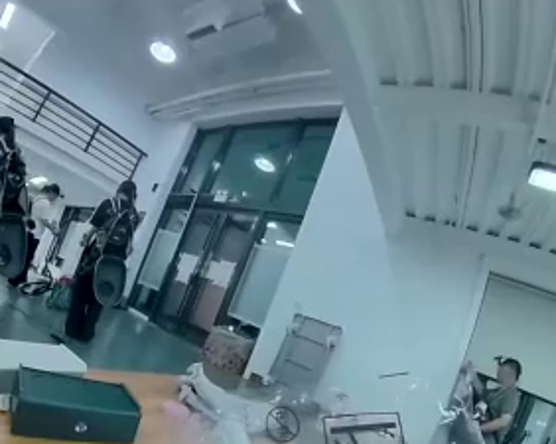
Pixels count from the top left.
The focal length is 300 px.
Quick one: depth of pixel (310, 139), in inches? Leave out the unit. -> 210.4
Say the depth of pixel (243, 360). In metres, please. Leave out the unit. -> 3.555
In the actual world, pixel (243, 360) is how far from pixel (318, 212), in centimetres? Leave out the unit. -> 223.0
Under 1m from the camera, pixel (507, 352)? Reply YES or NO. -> NO
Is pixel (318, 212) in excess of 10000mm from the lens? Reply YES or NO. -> NO
